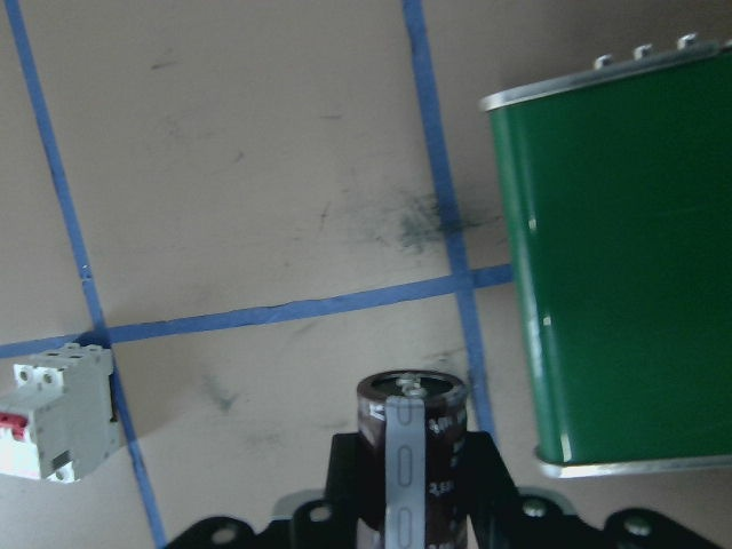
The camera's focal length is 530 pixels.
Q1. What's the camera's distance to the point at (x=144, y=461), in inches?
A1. About 14.5 inches from the camera.

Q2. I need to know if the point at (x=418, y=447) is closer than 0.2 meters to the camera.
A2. yes

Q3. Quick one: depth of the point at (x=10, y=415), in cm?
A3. The depth is 29.7 centimeters.

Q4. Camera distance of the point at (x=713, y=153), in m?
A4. The camera is 0.193 meters from the point at (x=713, y=153).

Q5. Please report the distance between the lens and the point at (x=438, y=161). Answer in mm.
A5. About 283 millimeters.

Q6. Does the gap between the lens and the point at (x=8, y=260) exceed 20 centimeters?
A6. yes

